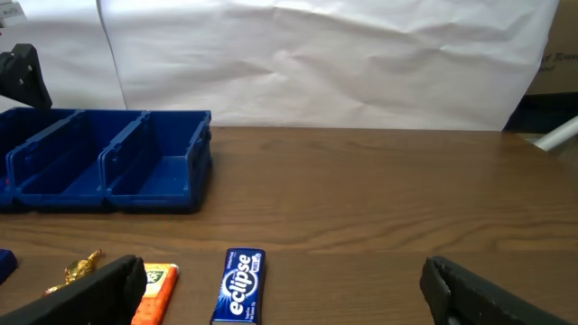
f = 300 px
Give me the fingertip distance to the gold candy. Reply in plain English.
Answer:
From the fingertips, the distance to the gold candy comes to 28.1cm.
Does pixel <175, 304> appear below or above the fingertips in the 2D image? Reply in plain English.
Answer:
Pixel <175, 304> appears below the fingertips in the 2D image.
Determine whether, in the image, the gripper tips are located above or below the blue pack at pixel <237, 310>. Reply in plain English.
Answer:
In the image, the gripper tips are above the blue pack at pixel <237, 310>.
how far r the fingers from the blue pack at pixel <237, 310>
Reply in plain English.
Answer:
Measured from the fingertips, the blue pack at pixel <237, 310> is 17.2cm away.
